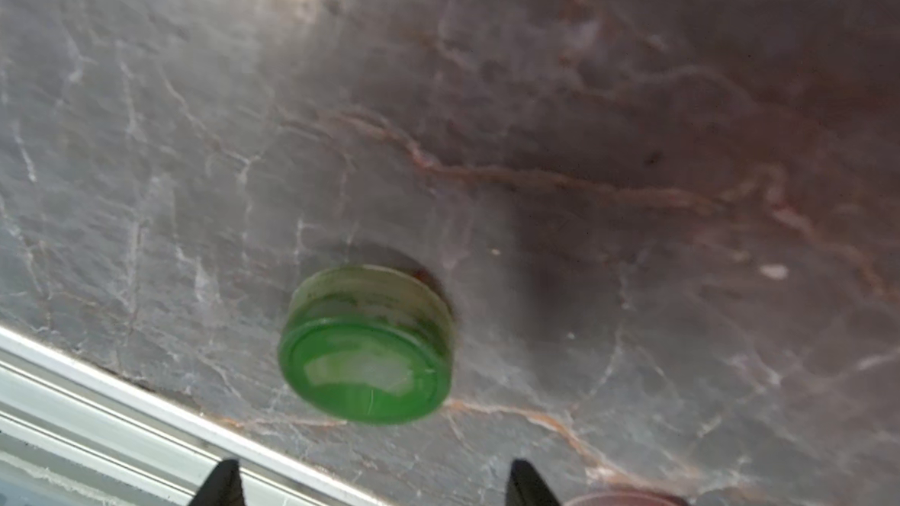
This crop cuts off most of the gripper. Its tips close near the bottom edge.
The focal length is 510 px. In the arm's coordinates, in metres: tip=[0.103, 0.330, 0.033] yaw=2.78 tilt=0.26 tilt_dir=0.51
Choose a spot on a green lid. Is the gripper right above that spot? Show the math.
Green lid: at (368, 346)
Where the gripper would land: (393, 426)
Error right in the image ≈ -0.004 m
Error up in the image ≈ 0.023 m
Image right, in the arm's axes = (cos(yaw), sin(yaw)) = (cos(2.78), sin(2.78)) = (-0.935, 0.354)
Image up, in the arm's axes = (-sin(yaw), cos(yaw)) = (-0.354, -0.935)
Move = error right × image right + error up × image up = -0.004 × (-0.935, 0.354) + 0.023 × (-0.354, -0.935) = (-0.004, -0.023) m
Goal = tip + move = (0.103, 0.330) + (-0.004, -0.023) = (0.099, 0.307) m
Length of the move = √((-0.004)² + (-0.023)²) = 0.023 m
Lined up (within 0.02 m)? 0.023 ≥ 0.02, so no
